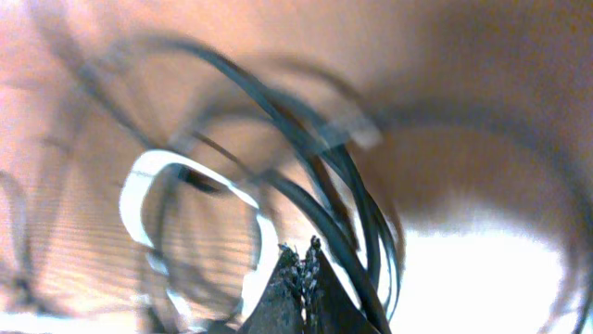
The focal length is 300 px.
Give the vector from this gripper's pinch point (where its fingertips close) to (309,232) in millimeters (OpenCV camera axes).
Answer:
(7, -6, 37)

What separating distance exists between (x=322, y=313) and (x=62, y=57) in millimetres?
241

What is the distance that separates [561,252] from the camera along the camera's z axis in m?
0.09

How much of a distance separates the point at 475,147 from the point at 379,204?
3.8 centimetres

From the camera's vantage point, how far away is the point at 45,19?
0.20 meters

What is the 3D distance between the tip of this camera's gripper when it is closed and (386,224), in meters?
0.04

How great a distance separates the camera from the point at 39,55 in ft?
0.71

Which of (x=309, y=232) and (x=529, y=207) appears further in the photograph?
(x=309, y=232)

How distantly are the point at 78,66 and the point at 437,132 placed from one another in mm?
220

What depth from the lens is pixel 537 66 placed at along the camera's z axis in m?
0.09

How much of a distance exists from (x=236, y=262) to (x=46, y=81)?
200mm

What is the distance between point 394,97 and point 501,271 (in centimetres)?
6.8

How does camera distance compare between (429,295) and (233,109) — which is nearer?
(429,295)

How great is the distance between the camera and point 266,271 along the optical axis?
0.15 meters

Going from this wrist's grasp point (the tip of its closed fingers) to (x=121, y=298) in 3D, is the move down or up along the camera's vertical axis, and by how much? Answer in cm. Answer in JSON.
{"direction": "down", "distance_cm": 6.5}

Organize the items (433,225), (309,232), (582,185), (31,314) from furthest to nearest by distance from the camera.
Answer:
(31,314) > (309,232) > (433,225) > (582,185)

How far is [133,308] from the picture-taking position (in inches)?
8.57

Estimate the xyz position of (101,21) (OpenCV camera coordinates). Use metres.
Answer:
(-0.114, -0.085, 0.177)

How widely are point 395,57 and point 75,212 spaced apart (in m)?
0.26

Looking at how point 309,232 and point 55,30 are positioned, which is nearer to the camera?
point 309,232

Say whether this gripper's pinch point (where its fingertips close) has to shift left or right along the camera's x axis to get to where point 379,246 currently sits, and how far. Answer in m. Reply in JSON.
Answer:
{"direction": "right", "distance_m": 0.034}

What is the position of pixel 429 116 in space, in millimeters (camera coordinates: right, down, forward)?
(46, -17, 101)

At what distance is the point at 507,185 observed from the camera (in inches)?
3.69

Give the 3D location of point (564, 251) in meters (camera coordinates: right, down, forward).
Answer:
(0.082, 0.026, 0.090)

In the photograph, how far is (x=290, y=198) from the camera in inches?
5.28

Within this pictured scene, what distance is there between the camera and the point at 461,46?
0.09 m

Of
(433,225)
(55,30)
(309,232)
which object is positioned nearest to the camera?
(433,225)
